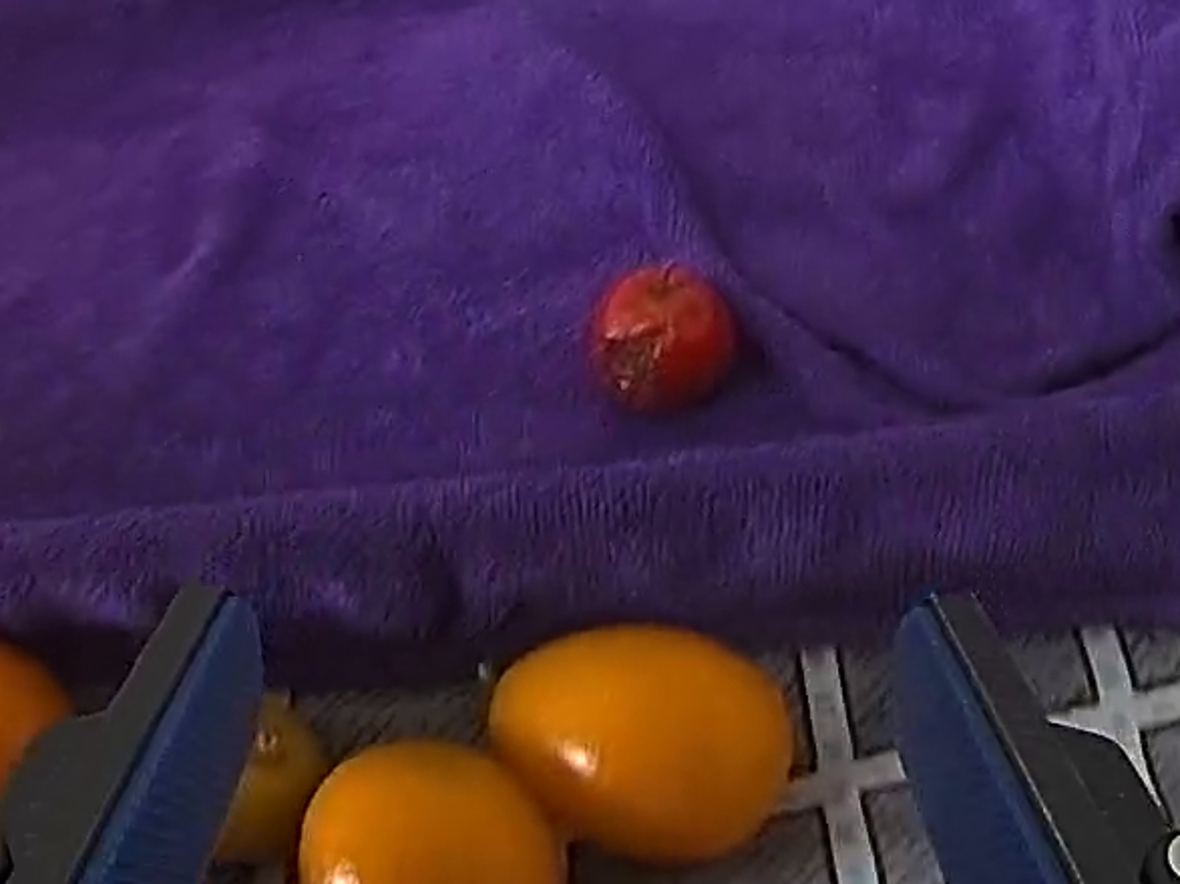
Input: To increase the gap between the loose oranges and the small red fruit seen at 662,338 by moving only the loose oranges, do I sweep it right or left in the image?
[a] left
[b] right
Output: [a] left
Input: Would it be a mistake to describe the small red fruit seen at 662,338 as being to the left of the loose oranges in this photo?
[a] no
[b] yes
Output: [b] yes
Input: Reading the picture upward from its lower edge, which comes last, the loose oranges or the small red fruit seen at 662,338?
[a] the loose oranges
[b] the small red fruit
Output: [b] the small red fruit
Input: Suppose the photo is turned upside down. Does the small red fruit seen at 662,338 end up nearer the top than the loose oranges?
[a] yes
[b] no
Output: [b] no
